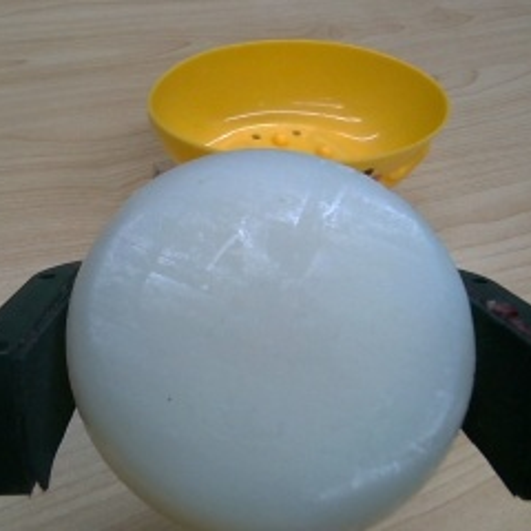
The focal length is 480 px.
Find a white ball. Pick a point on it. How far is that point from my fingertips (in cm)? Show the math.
Where the fingertips would meet: at (249, 297), depth ≈ 11.4 cm
White ball: at (271, 346), depth ≈ 6.9 cm
Ahead = object depth - fingertip depth = 6.9 - 11.4 = -4.5 cm
Right of the fingertips ≈ -0.1 cm
Down from the fingertips ≈ 0.4 cm
Total distance = √(ahead² + right² + down²) = √((-4.5)² + (-0.1)² + 0.4²) = 4.5 cm
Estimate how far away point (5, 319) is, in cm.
7.5
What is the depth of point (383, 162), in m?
0.179
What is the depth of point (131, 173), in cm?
23.1
